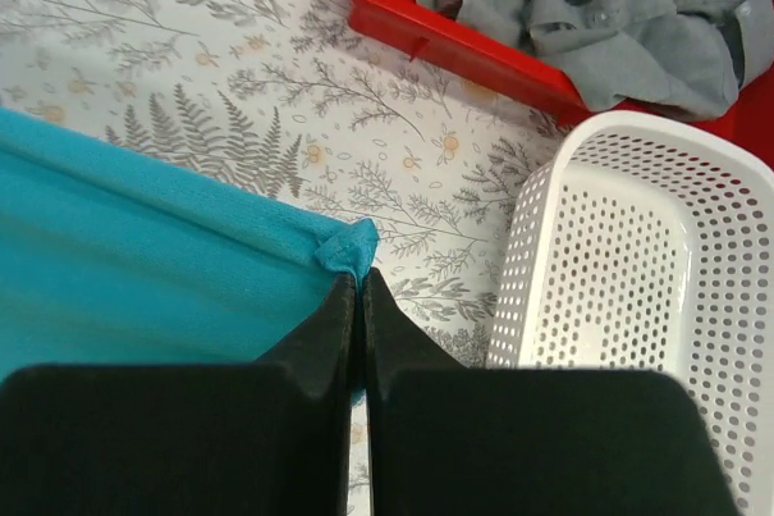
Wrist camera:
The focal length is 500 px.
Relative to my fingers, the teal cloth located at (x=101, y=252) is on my left.
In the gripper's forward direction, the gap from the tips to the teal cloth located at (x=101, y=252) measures 0.015 m.
